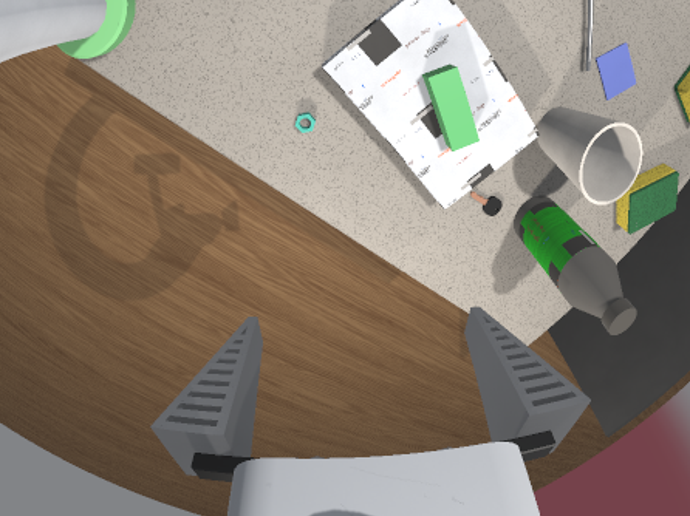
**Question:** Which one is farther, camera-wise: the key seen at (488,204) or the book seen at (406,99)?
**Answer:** The key

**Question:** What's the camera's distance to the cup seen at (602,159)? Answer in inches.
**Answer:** 12.2in

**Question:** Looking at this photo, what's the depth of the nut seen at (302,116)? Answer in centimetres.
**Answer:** 31.5cm

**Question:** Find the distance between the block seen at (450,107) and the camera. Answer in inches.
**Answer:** 11.0in

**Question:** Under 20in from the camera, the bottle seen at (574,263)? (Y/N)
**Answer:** Y

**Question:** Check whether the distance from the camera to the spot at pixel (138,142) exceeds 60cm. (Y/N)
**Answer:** Y

